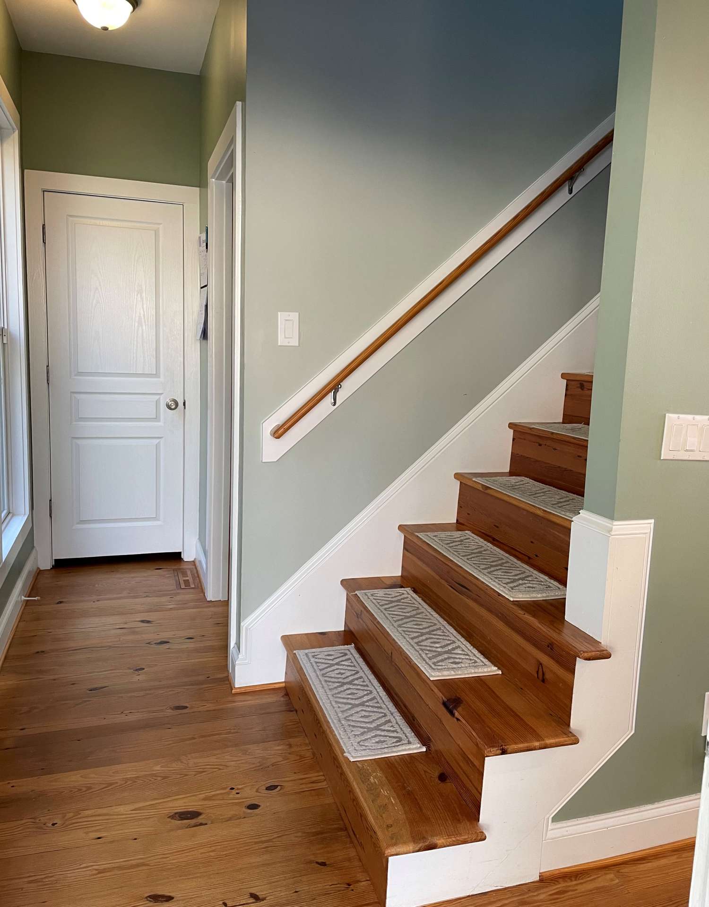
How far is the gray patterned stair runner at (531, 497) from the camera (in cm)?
225.0
